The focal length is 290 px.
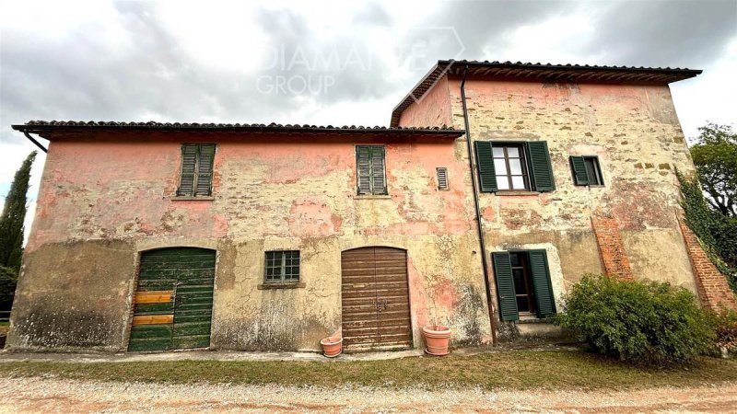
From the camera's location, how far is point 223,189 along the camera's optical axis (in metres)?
7.76

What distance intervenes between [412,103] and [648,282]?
9433mm

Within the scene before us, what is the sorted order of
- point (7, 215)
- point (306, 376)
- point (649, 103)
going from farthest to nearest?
point (7, 215)
point (649, 103)
point (306, 376)

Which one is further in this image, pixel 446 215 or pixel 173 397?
pixel 446 215

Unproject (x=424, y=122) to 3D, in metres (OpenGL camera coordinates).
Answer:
(2.03, 3.07, -10.69)

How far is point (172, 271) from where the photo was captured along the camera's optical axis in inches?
286

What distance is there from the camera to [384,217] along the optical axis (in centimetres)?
795

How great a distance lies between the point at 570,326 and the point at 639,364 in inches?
50.5

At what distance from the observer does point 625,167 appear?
902cm

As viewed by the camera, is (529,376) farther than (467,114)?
No

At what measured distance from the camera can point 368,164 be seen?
8.33 meters

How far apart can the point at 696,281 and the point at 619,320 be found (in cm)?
442

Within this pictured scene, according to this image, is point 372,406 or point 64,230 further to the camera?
point 64,230

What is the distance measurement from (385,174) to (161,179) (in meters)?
5.93

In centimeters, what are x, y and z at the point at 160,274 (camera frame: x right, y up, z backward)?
(-513, -167, -724)

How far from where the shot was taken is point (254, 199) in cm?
775

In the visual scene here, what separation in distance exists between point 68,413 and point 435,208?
25.7ft

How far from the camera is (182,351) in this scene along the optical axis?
22.4 ft

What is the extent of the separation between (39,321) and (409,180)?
9468 mm

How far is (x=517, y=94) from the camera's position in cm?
930

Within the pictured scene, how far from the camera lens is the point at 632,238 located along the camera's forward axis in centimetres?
845

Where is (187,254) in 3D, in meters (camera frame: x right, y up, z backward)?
(-4.56, -1.19, -7.38)

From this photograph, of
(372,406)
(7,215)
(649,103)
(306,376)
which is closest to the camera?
(372,406)
